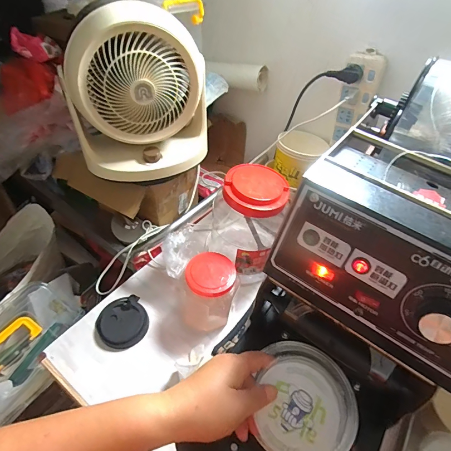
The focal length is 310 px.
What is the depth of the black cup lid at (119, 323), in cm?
58.4
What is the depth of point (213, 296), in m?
0.538
